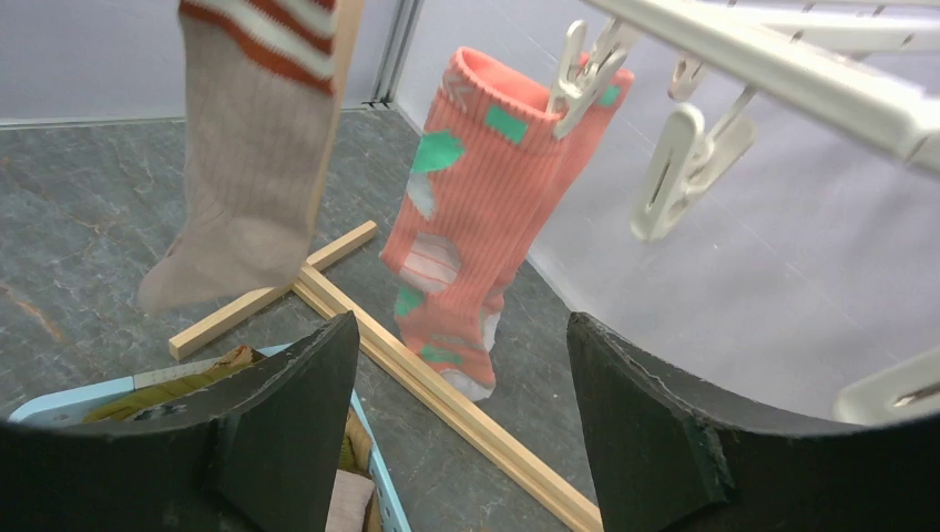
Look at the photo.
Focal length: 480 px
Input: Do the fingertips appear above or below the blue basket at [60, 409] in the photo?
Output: above
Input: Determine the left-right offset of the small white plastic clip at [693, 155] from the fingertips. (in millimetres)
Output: right by 77 millimetres
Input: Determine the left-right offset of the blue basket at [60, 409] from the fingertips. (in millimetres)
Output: left by 261 millimetres
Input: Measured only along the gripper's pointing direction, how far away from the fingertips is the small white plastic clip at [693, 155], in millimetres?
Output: around 48 millimetres
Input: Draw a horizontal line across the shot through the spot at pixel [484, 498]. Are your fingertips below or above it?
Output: above
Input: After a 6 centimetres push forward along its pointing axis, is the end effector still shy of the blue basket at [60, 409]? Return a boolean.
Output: false
